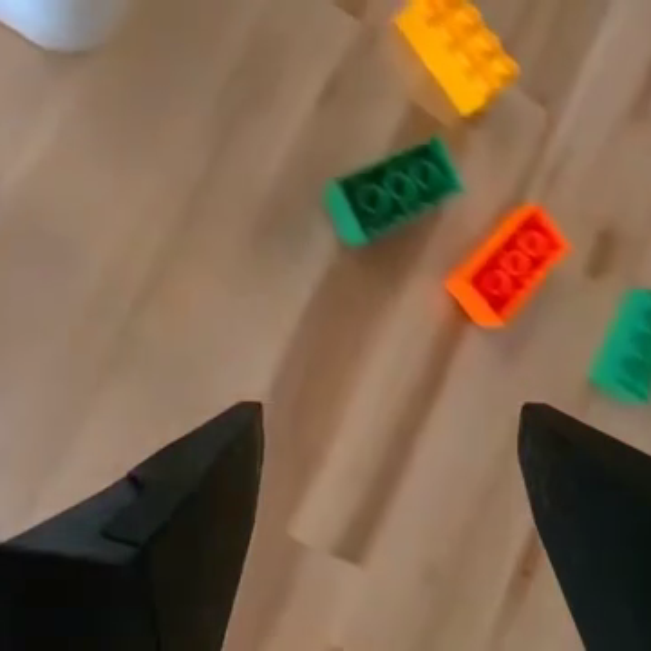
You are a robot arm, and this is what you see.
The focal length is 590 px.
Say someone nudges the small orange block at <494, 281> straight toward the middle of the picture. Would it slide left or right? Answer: Left
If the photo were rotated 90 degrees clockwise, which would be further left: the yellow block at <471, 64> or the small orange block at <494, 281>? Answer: The small orange block
